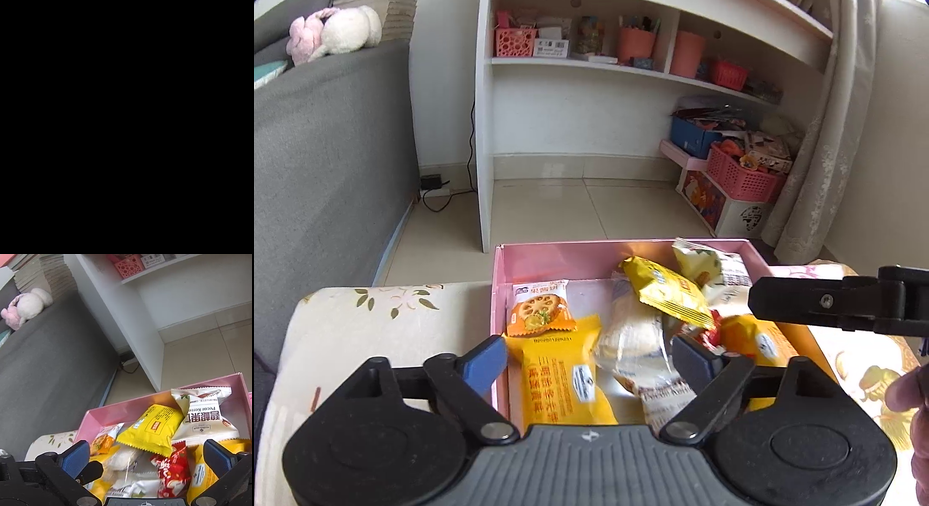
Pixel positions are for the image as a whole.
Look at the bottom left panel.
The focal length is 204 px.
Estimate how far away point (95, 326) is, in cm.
97.5
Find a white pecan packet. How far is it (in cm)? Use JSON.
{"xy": [204, 418], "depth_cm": 21.4}
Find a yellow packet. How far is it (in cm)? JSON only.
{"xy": [155, 429], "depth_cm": 23.1}
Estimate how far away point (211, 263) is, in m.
0.807
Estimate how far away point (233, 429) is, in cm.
21.1
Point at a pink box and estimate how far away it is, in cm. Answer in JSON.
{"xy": [133, 407], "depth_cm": 31.2}
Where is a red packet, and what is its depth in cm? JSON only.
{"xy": [171, 472], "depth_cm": 19.8}
